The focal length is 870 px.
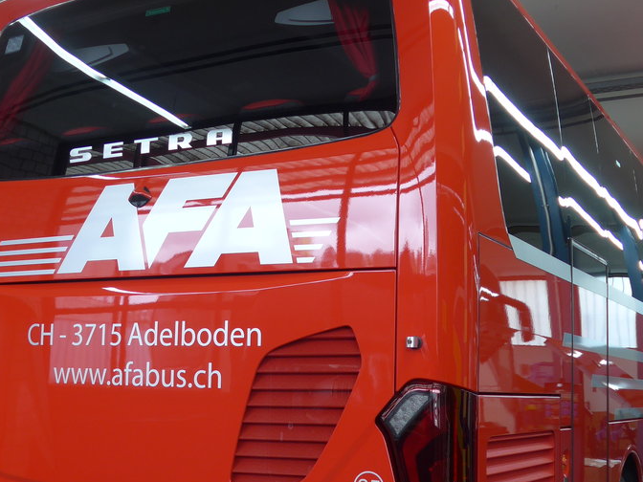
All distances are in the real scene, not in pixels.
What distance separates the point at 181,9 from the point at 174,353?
126 centimetres

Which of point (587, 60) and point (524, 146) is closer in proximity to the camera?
point (524, 146)

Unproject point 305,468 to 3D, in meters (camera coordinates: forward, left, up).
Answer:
(2.62, 0.05, -0.69)

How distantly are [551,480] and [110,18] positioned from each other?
8.01 ft

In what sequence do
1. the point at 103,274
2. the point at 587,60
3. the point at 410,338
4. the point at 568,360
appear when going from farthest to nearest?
the point at 587,60 > the point at 568,360 > the point at 103,274 > the point at 410,338

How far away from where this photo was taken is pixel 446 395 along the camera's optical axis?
8.28ft

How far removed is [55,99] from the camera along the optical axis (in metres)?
3.35

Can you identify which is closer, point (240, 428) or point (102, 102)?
point (240, 428)

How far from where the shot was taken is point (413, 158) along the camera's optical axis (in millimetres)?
2643

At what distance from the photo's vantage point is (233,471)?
8.89ft

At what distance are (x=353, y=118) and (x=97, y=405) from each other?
1.31m

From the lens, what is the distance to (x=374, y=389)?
257 centimetres

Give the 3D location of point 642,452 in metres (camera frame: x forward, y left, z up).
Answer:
(5.06, -1.81, -1.21)

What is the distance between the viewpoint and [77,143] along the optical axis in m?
3.24

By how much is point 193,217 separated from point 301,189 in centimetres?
40

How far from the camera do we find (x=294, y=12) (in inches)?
119

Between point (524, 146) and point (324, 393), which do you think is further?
point (524, 146)

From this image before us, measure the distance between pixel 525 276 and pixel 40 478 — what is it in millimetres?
1887

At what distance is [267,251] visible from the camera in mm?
2760

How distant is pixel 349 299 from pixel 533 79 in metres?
1.52

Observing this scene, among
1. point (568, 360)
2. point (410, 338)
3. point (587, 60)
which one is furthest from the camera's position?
point (587, 60)

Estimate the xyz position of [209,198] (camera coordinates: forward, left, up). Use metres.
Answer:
(2.87, 0.37, 0.14)

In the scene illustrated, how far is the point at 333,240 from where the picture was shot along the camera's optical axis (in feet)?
8.78
